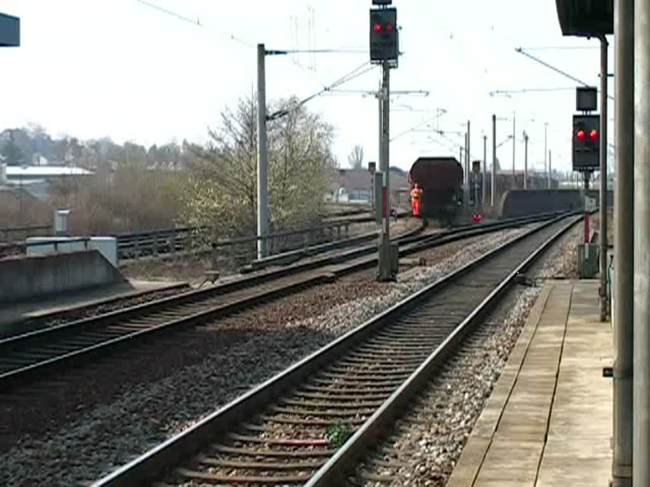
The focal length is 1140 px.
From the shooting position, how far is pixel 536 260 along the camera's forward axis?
113ft

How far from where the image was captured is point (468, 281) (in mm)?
26375

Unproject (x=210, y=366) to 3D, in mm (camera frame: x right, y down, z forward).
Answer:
(-1320, 1415, 13109)

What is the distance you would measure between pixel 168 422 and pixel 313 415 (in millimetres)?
1321

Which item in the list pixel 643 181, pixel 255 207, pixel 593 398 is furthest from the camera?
pixel 255 207

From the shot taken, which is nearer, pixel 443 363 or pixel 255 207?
pixel 443 363

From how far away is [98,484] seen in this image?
22.8 ft

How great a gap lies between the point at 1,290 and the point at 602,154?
419 inches

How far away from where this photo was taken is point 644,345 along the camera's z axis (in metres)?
3.14

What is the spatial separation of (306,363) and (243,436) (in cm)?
322

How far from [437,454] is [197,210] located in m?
38.5

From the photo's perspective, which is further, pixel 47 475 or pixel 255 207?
pixel 255 207

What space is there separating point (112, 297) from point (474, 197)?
50.6 meters

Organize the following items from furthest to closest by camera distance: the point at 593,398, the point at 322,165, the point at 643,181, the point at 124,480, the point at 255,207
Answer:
the point at 322,165 → the point at 255,207 → the point at 593,398 → the point at 124,480 → the point at 643,181

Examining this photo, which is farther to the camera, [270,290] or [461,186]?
[461,186]

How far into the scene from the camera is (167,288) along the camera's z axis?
23703mm

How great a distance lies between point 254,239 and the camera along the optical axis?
3180 centimetres

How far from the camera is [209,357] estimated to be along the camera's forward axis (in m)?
13.8

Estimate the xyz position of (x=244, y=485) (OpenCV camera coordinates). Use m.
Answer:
(-0.54, 1.64, 7.72)

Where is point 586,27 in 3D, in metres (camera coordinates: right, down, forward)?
(3.09, -2.56, 13.47)

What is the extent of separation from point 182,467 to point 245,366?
511 centimetres

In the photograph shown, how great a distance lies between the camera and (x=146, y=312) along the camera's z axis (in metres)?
18.3

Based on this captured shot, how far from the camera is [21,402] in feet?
35.8
